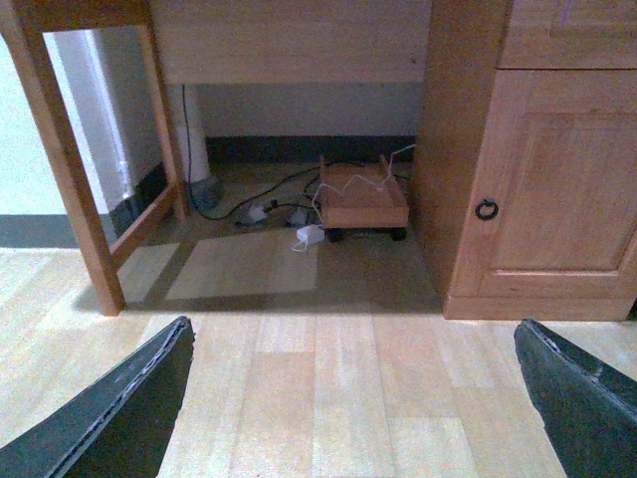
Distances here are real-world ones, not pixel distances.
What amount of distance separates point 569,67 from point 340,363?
0.66 meters

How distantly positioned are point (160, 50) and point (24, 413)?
2.923ft

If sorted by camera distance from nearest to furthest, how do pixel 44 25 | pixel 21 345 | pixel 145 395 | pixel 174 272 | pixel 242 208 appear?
1. pixel 145 395
2. pixel 44 25
3. pixel 21 345
4. pixel 174 272
5. pixel 242 208

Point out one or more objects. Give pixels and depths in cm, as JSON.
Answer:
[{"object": "cabinet door", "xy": [557, 169], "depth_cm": 72.1}, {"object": "white adapter", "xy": [310, 236], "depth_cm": 119.0}, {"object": "wooden caddy", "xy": [363, 194], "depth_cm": 128.3}]

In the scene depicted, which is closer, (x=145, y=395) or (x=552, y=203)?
(x=145, y=395)

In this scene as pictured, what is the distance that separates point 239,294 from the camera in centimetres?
98.2

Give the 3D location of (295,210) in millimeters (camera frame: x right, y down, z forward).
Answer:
(-81, -113, 1358)

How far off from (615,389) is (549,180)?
2.534 feet

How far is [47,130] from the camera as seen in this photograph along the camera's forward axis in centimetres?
69.4

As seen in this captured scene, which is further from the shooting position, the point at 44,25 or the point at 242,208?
the point at 242,208

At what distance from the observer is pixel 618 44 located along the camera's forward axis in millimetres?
612

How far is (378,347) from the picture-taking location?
2.724 ft

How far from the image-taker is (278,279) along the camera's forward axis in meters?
1.03

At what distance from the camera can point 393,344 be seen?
2.742ft

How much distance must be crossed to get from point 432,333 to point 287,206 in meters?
0.71

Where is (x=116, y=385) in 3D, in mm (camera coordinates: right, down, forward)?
(-38, 27, 74)

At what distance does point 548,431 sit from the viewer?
8.8 cm

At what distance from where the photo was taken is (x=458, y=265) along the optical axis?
823mm
